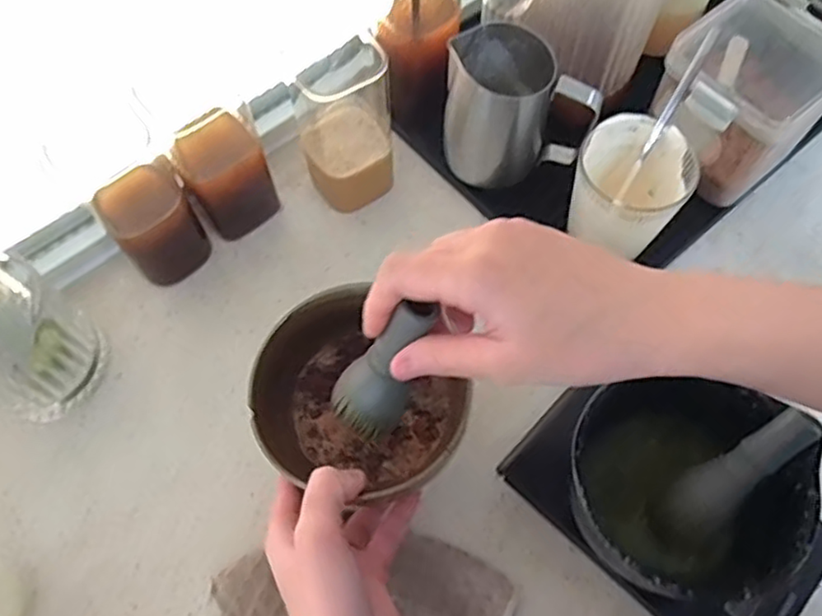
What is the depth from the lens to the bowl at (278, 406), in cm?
38.7
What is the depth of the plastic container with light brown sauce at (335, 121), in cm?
50.8
